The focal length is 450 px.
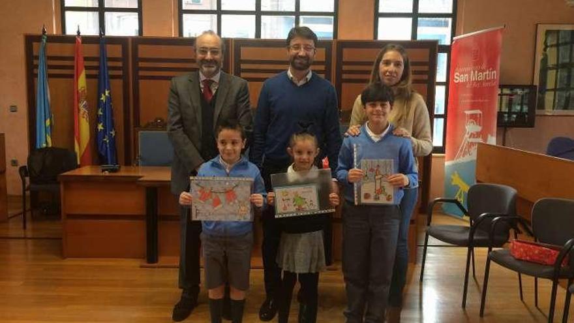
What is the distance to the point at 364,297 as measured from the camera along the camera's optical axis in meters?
2.50

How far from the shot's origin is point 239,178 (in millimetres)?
2309

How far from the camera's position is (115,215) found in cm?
396

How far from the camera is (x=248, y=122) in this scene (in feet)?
9.17

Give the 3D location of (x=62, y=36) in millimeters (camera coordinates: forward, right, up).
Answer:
(5961, -2955, 1639)

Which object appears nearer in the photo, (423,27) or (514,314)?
(514,314)

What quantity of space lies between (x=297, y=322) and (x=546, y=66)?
19.2ft

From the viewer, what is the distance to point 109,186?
3922 mm

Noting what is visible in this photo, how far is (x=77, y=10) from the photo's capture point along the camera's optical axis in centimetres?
691

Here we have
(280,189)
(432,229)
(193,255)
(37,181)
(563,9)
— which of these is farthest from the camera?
(563,9)

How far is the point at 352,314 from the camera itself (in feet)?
8.05

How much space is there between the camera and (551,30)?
6.61m

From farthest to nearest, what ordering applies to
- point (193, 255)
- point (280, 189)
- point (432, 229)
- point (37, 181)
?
1. point (37, 181)
2. point (432, 229)
3. point (193, 255)
4. point (280, 189)

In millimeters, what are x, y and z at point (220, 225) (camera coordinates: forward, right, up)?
(2377, -351, -335)

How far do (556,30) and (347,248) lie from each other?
5.98m

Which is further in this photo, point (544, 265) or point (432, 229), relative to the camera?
point (432, 229)

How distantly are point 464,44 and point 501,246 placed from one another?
11.2ft

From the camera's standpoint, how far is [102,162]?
6.07 m

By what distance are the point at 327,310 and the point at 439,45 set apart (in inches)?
202

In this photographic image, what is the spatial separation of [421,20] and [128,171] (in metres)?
5.06

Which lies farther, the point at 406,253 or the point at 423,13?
the point at 423,13

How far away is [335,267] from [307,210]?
1.63 m

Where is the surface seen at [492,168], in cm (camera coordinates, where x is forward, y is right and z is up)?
(450, 204, -6)
